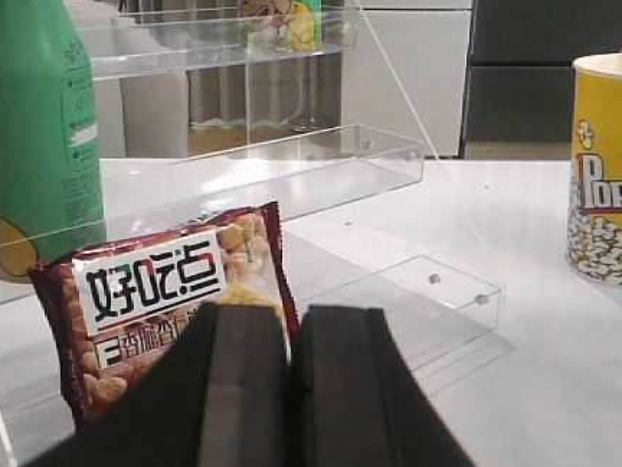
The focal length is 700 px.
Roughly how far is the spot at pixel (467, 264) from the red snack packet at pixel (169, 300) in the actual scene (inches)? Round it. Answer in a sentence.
As the crow flies, the spot at pixel (467, 264) to the red snack packet at pixel (169, 300) is 14 in.
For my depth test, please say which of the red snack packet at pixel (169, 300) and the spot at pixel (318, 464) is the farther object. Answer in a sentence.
Comparing the spot at pixel (318, 464) and the red snack packet at pixel (169, 300), the more distant object is the red snack packet at pixel (169, 300).
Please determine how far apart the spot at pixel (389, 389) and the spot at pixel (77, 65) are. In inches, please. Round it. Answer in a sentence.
A string stretched from the spot at pixel (389, 389) to the spot at pixel (77, 65) would measure 12 in.
